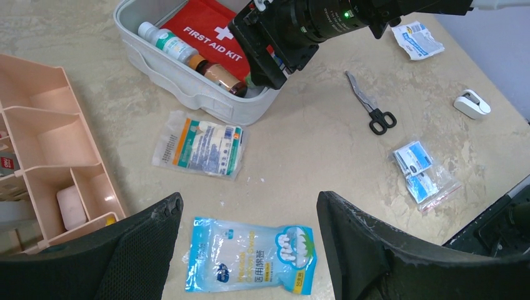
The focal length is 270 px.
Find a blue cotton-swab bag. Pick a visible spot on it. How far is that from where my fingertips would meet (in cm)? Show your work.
Where the fingertips would meet: at (254, 198), depth ≈ 14.8 cm
Blue cotton-swab bag: at (249, 252), depth ≈ 36.1 cm
Ahead = object depth - fingertip depth = 36.1 - 14.8 = 21.3 cm
Right of the fingertips ≈ -1.8 cm
Down from the fingertips ≈ 11.0 cm
Total distance = sqrt(ahead^2 + right^2 + down^2) = sqrt(21.3^2 + (-1.8)^2 + 11.0^2) = 24.0 cm
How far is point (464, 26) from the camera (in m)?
0.69
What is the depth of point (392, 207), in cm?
45.1
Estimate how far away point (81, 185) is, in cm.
31.4
